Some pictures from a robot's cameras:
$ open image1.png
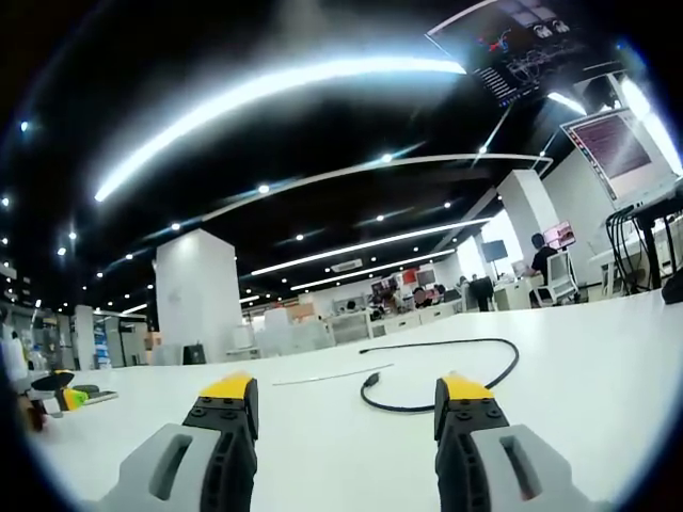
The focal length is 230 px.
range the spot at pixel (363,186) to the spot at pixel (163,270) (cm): 354
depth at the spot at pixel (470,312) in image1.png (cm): 218
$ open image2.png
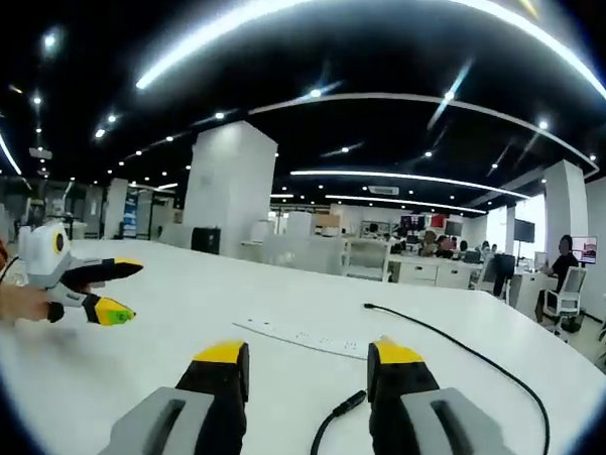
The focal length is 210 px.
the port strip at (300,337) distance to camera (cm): 33
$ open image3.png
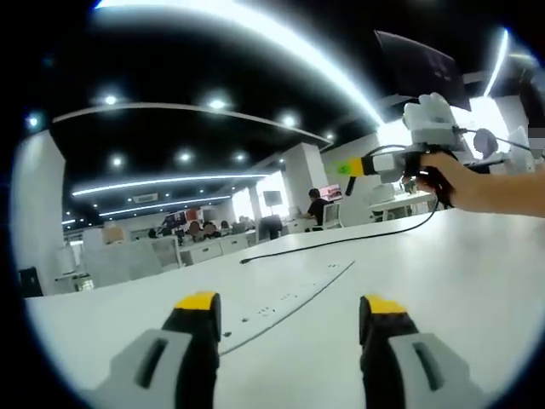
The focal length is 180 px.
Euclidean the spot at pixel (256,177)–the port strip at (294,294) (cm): 632
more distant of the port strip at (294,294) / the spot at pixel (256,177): spot at pixel (256,177)
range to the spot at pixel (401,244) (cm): 33
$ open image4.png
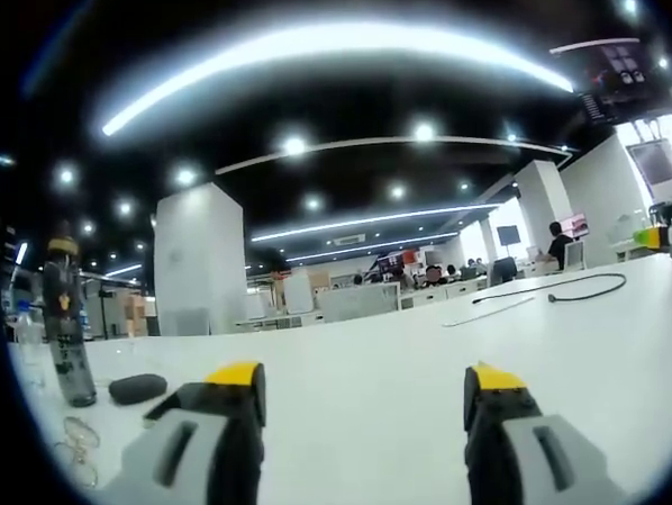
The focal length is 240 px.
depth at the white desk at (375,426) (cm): 17
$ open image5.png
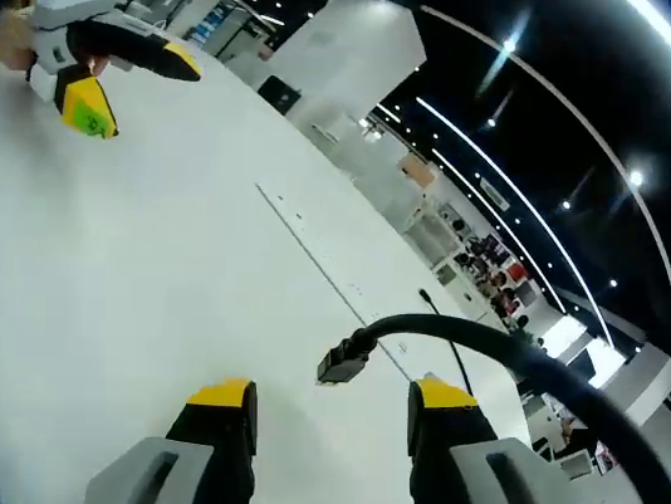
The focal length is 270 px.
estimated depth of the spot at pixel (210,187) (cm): 23
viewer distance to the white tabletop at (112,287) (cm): 10
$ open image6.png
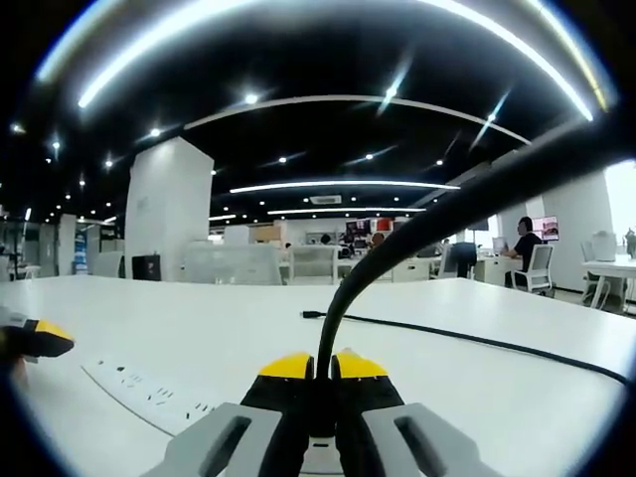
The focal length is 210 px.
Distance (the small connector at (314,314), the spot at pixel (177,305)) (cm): 33
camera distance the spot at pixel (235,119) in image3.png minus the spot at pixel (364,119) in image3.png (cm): -90
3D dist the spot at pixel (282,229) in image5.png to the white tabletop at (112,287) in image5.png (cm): 20
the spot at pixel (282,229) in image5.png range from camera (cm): 28
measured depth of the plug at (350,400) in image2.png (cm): 16
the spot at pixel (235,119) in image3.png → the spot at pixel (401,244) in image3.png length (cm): 363
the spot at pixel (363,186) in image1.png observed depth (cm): 363
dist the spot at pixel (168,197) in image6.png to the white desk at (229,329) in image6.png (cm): 267
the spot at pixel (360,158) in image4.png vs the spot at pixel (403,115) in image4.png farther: spot at pixel (360,158) in image4.png
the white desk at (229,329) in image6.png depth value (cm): 29
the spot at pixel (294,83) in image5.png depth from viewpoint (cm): 246
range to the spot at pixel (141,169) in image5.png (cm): 17
